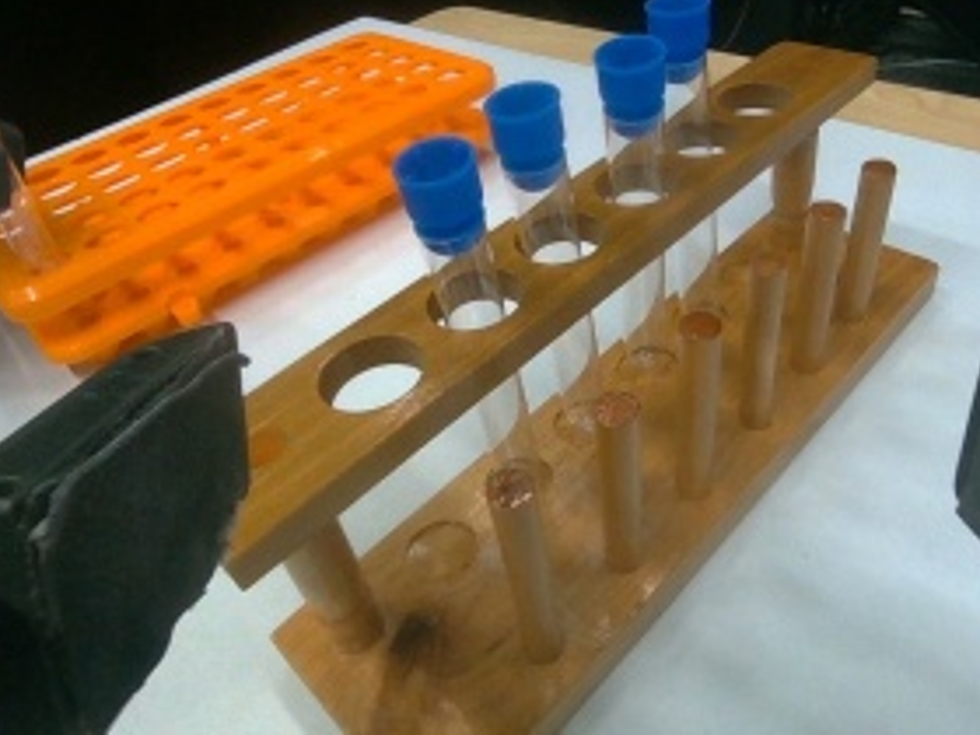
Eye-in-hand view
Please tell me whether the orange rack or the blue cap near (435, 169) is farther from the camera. orange rack
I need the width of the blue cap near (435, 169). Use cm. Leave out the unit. 1.4
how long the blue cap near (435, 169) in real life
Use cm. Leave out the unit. 2.2
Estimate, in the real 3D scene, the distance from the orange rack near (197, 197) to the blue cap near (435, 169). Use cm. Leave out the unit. 21.3
